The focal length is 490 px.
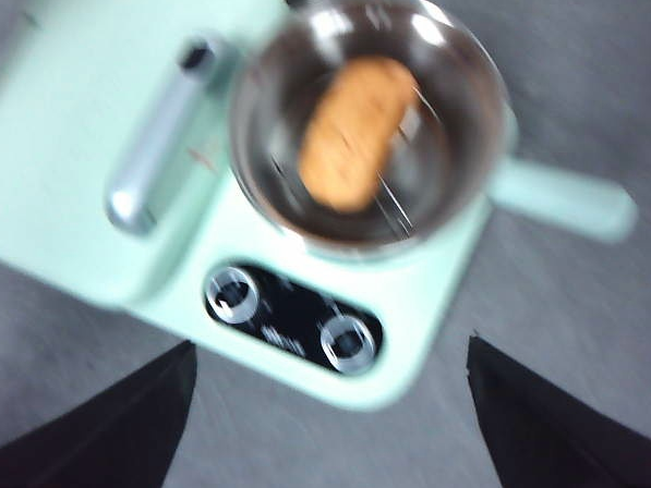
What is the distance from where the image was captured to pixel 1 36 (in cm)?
42.8

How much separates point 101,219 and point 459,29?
246mm

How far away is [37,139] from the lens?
1.086ft

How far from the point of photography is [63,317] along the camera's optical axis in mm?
407

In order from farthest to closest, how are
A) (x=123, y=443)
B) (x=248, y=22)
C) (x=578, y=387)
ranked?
1. (x=578, y=387)
2. (x=248, y=22)
3. (x=123, y=443)

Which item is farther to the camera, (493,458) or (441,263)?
(441,263)

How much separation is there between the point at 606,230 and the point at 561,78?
0.189m

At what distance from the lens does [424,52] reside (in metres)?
0.272

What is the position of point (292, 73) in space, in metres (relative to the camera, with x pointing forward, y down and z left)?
(0.278, -0.097, 0.019)

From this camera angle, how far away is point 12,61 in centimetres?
34.0

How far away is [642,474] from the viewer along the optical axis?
0.068 m

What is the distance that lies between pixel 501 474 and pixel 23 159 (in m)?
0.344

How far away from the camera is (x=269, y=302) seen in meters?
0.344

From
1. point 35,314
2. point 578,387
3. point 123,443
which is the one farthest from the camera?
point 35,314

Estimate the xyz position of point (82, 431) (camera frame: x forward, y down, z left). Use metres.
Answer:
(0.081, 0.031, 0.040)

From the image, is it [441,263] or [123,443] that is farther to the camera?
[441,263]

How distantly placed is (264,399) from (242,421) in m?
0.024

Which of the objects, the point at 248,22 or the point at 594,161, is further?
the point at 594,161

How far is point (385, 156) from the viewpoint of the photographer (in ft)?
0.919

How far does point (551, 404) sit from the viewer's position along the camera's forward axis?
88 mm

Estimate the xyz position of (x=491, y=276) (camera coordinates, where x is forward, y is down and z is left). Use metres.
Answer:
(0.396, 0.026, -0.134)

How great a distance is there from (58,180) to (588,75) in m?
0.417

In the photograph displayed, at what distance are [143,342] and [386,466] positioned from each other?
21.6 centimetres
